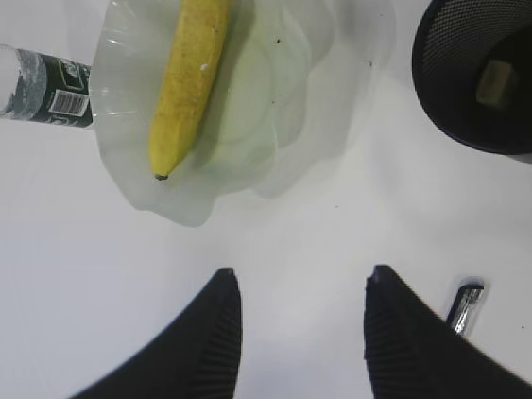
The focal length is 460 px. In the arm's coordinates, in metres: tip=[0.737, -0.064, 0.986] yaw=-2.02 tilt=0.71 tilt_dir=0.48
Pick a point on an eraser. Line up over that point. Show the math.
Eraser: pixel (494, 79)
Where the gripper would land: (474, 216)
Offset right in the picture ≈ 0.016 m
Offset up in the picture ≈ 0.074 m
Picture right, in the arm's axes = (cos(yaw), sin(yaw)) = (cos(-2.02), sin(-2.02)) = (-0.434, -0.901)
Picture up, in the arm's axes = (-sin(yaw), cos(yaw)) = (0.901, -0.434)
Move = offset right · picture right + offset up · picture up = 0.016 · (-0.434, -0.901) + 0.074 · (0.901, -0.434) = (0.060, -0.047) m
Target = tip + move = (0.737, -0.064) + (0.060, -0.047) = (0.797, -0.111) m
Distance to move = √(0.060² + (-0.047)²) = 0.076 m
Lined up to begin with (within 0.02 m)? 0.076 ≥ 0.02, so no
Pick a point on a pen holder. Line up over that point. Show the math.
Pen holder: pixel (515, 68)
Where the gripper would land: (474, 216)
Offset right in the picture ≈ 0.022 m
Offset up in the picture ≈ 0.085 m
Picture right, in the arm's axes = (cos(yaw), sin(yaw)) = (cos(-2.02), sin(-2.02)) = (-0.434, -0.901)
Picture up, in the arm's axes = (-sin(yaw), cos(yaw)) = (0.901, -0.434)
Move = offset right · picture right + offset up · picture up = 0.022 · (-0.434, -0.901) + 0.085 · (0.901, -0.434) = (0.067, -0.057) m
Target = tip + move = (0.737, -0.064) + (0.067, -0.057) = (0.804, -0.121) m
Distance to move = √(0.067² + (-0.057)²) = 0.088 m
Lined up to begin with (within 0.02 m)? 0.088 ≥ 0.02, so no
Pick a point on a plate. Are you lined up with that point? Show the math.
Plate: pixel (274, 115)
Where the gripper would land: (474, 216)
Offset right in the picture ≈ -0.152 m
Offset up in the picture ≈ 0.071 m
Picture right, in the arm's axes = (cos(yaw), sin(yaw)) = (cos(-2.02), sin(-2.02)) = (-0.434, -0.901)
Picture up, in the arm's axes = (-sin(yaw), cos(yaw)) = (0.901, -0.434)
Move = offset right · picture right + offset up · picture up = -0.152 · (-0.434, -0.901) + 0.071 · (0.901, -0.434) = (0.130, 0.106) m
Target = tip + move = (0.737, -0.064) + (0.130, 0.106) = (0.867, 0.042) m
Distance to move = √(0.130² + 0.106²) = 0.168 m
Lined up (within 0.02 m)? 0.168 ≥ 0.02, so no
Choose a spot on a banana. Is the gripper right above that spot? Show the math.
Banana: pixel (189, 68)
Where the gripper would land: (474, 216)
Offset right in the picture ≈ -0.211 m
Offset up in the picture ≈ 0.109 m
Picture right, in the arm's axes = (cos(yaw), sin(yaw)) = (cos(-2.02), sin(-2.02)) = (-0.434, -0.901)
Picture up, in the arm's axes = (-sin(yaw), cos(yaw)) = (0.901, -0.434)
Move = offset right · picture right + offset up · picture up = -0.211 · (-0.434, -0.901) + 0.109 · (0.901, -0.434) = (0.190, 0.143) m
Target = tip + move = (0.737, -0.064) + (0.190, 0.143) = (0.927, 0.079) m
Distance to move = √(0.190² + 0.143²) = 0.238 m
Lined up (within 0.02 m)? 0.238 ≥ 0.02, so no
